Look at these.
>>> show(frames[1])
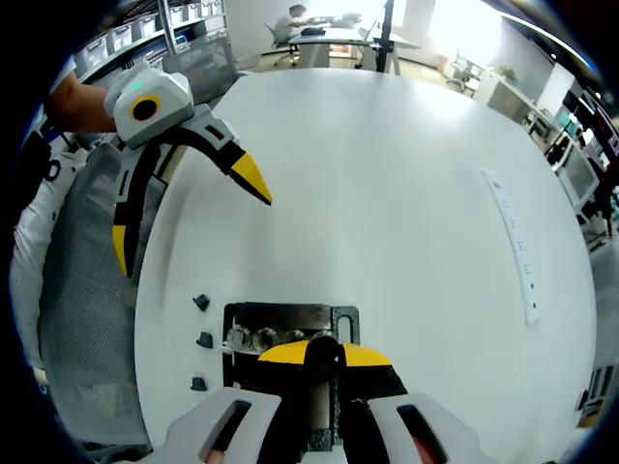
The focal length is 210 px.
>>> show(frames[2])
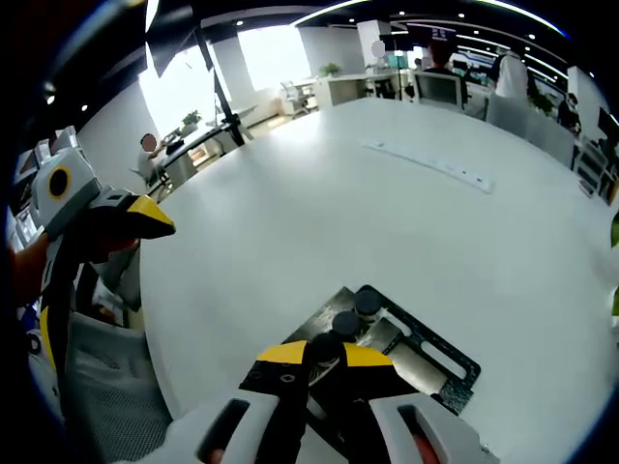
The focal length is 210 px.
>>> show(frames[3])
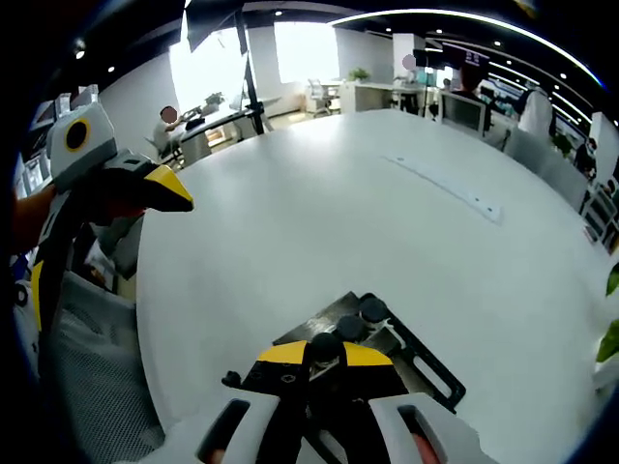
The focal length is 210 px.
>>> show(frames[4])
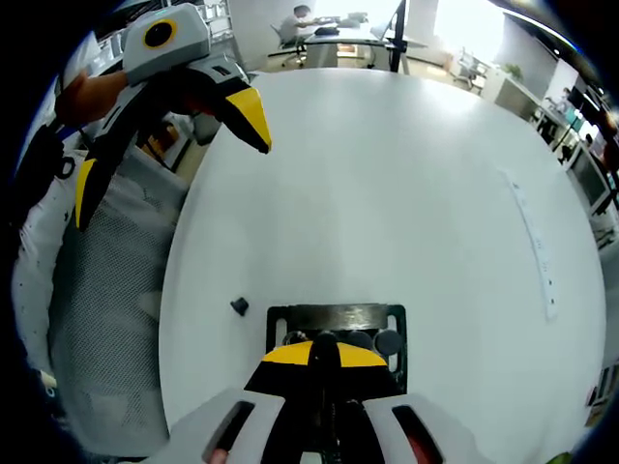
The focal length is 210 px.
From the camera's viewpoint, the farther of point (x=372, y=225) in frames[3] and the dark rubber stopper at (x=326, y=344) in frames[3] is point (x=372, y=225) in frames[3].
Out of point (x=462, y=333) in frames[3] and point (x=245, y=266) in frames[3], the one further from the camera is point (x=245, y=266) in frames[3].
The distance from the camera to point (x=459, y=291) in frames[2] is 18.3 cm.
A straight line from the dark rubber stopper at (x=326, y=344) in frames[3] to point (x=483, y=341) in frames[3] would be 18.6 cm long.
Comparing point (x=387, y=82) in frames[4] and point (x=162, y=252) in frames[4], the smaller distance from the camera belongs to point (x=162, y=252) in frames[4].
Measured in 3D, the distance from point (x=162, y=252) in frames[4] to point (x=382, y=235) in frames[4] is 30.5 cm.
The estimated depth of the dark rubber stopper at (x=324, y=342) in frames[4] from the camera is 12.0 cm.
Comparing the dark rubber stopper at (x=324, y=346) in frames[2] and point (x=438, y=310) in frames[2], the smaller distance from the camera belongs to the dark rubber stopper at (x=324, y=346) in frames[2].
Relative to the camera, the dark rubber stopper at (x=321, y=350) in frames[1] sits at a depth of 11.8 cm.
